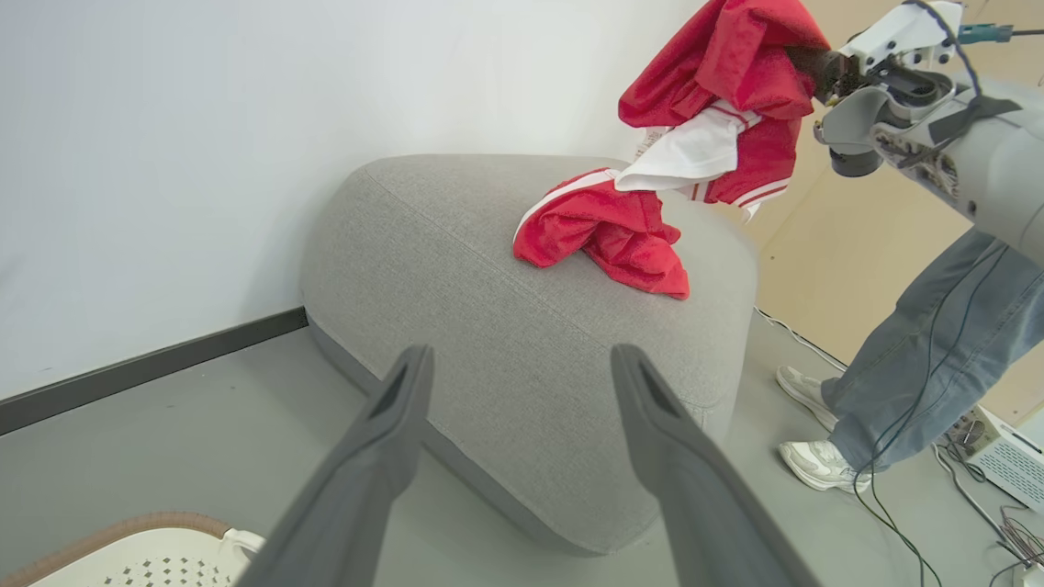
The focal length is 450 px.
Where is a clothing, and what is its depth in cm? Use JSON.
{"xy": [994, 323], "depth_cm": 78.8}
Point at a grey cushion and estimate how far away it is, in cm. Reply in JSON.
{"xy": [415, 277], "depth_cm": 50.0}
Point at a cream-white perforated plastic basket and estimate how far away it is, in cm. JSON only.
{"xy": [138, 583], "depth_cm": 31.9}
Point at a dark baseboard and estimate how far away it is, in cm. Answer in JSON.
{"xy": [158, 367], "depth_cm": 53.6}
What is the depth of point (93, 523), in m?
0.396
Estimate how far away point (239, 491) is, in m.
0.478
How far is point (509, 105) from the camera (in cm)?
79.3
